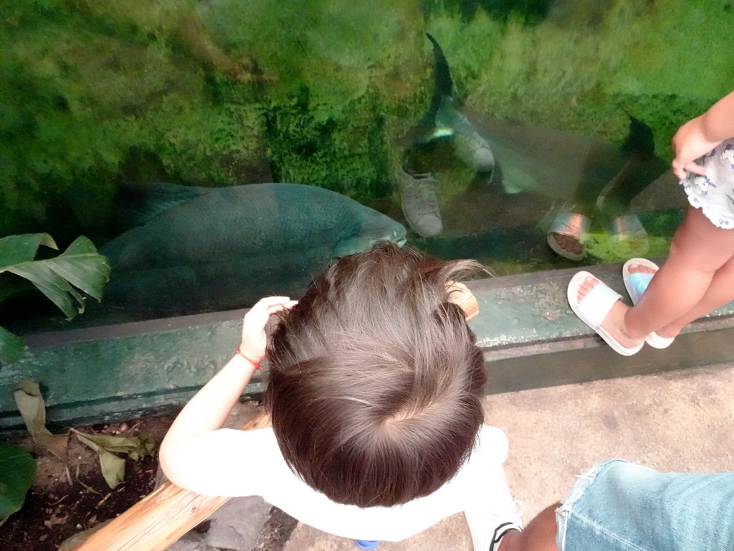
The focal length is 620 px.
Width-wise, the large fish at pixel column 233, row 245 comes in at 1.0 ft.
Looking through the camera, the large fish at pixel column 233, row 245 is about 5.4 ft away.
